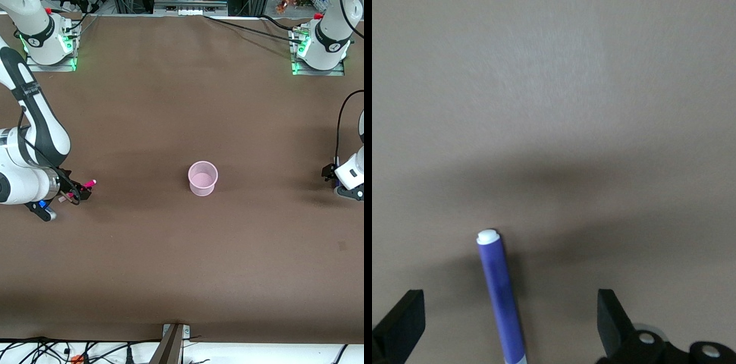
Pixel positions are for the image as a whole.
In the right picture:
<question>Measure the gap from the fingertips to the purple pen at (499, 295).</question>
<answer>Around 3.3 cm, I'd say.</answer>
